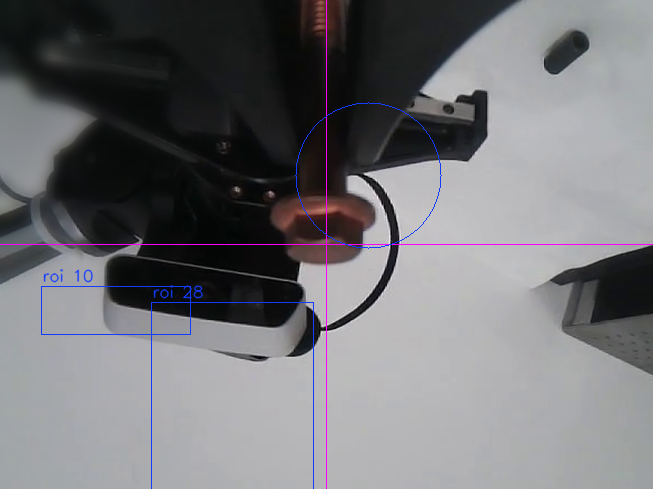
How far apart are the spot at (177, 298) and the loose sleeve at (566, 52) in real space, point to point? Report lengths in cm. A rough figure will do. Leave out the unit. 37
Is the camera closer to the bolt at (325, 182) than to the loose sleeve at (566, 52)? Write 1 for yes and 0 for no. 1
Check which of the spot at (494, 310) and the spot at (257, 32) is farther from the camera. spot at (494, 310)
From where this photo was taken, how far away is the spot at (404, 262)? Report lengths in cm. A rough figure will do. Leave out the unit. 82
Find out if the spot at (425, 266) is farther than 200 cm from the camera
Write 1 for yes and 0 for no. 0
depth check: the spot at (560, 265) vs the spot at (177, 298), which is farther spot at (560, 265)
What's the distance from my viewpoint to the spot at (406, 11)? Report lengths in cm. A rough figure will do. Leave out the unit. 7
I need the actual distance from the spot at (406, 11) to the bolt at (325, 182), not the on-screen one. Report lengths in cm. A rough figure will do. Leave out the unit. 4
